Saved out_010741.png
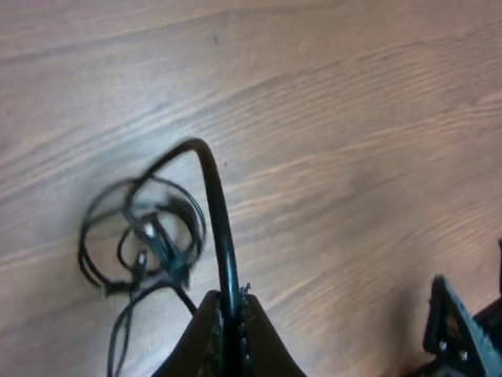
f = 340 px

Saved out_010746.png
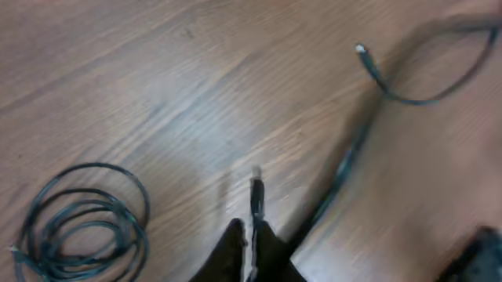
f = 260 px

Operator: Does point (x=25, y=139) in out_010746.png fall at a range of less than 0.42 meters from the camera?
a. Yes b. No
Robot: a.
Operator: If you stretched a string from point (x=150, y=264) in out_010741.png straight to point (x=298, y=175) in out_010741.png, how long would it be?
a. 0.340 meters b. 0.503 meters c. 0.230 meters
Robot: c.
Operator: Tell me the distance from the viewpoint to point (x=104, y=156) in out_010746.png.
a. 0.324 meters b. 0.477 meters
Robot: a.
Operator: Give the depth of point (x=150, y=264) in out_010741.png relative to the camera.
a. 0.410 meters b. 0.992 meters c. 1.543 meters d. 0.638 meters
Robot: a.
